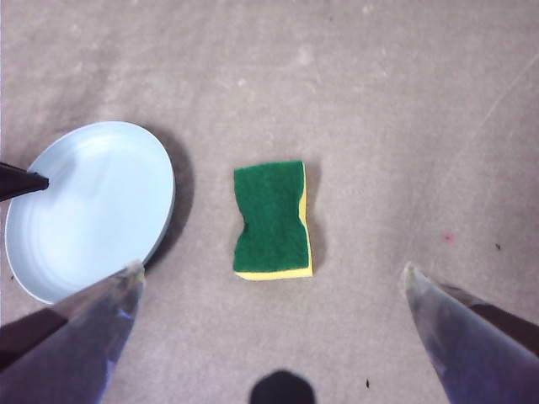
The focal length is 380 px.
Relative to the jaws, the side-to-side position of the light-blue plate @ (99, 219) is 19.0 cm to the left.
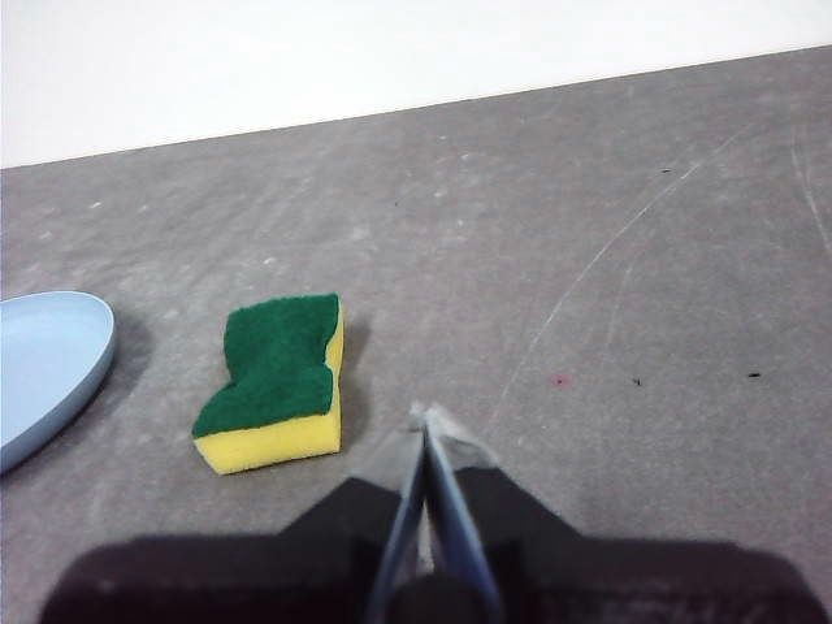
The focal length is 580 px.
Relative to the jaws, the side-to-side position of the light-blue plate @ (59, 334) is 25.8 cm to the left.
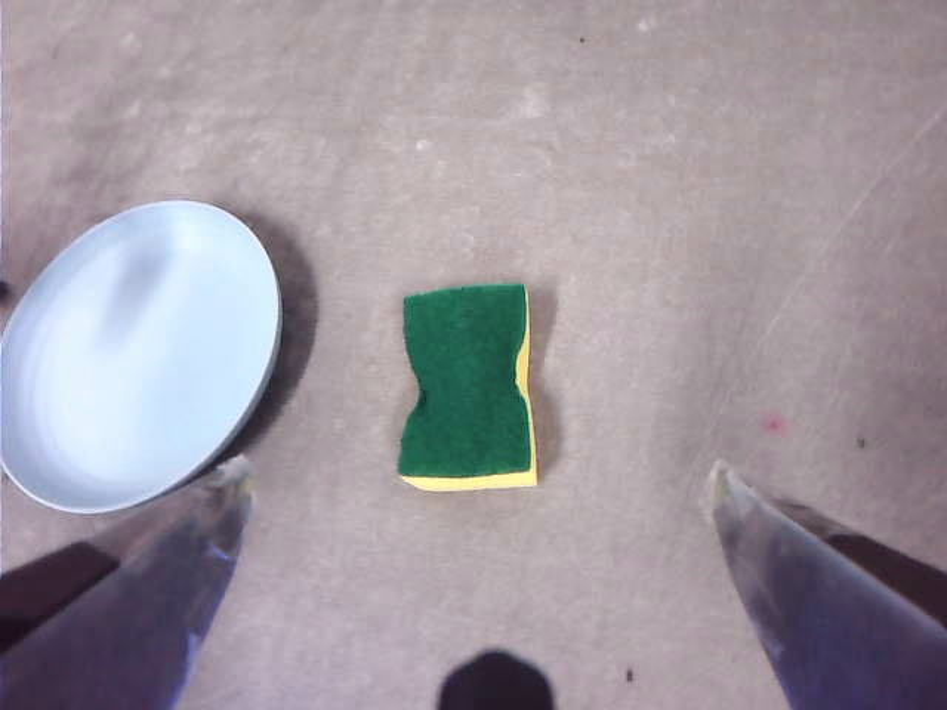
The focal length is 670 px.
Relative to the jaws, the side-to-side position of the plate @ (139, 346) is 21.7 cm to the left.
